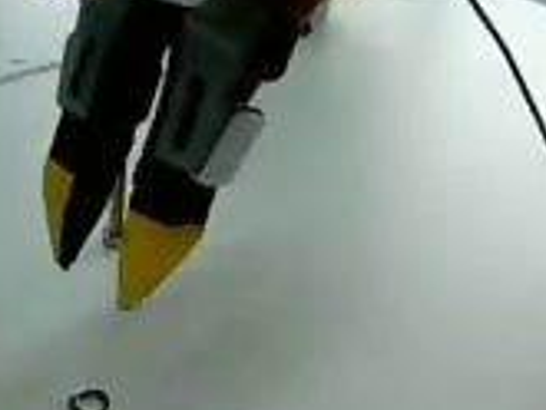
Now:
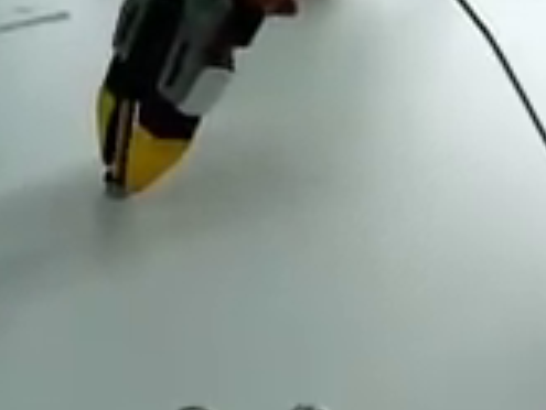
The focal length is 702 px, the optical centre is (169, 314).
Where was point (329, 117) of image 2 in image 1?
[325, 149]
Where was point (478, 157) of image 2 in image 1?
[478, 178]
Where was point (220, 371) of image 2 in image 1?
out of view
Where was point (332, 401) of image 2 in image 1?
out of view
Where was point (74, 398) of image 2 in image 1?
out of view
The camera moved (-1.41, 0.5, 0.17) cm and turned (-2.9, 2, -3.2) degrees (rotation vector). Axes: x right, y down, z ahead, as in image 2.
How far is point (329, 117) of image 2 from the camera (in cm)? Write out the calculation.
Same point in image 1: (325, 149)
Lens distortion: too large to triangulate
Depth by eye ≈ 56.3 cm
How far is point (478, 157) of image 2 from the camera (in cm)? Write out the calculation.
Same point in image 1: (478, 178)
Lens distortion: too large to triangulate
Depth by eye ≈ 56.3 cm
